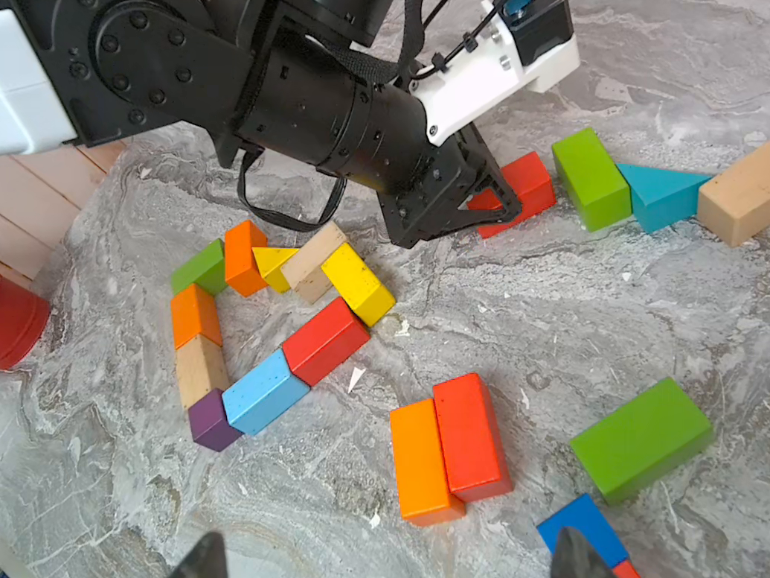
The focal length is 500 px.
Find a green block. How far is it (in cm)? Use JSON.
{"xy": [656, 432], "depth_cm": 24.6}
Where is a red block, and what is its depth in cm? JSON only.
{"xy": [334, 335], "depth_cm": 36.2}
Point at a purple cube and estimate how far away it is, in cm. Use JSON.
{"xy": [215, 435], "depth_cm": 37.3}
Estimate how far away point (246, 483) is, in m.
0.366
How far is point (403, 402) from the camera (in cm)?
34.4
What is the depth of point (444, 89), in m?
0.285
